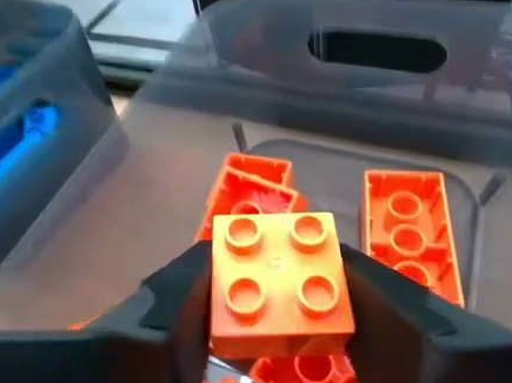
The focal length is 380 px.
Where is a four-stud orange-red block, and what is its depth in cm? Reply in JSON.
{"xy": [280, 298], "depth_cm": 8.6}
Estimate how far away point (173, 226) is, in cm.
20.5
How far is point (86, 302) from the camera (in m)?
0.19
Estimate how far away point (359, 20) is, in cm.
16.0
